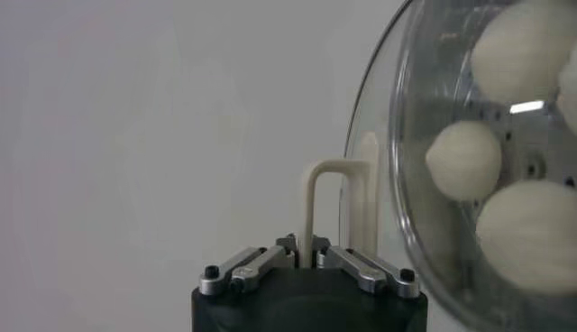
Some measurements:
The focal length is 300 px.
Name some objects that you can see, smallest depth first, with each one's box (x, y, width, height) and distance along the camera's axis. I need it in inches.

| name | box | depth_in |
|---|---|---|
| white steamed bun | [471, 0, 106, 105] | 8.0 |
| white steamed bun | [426, 121, 76, 80] | 10.3 |

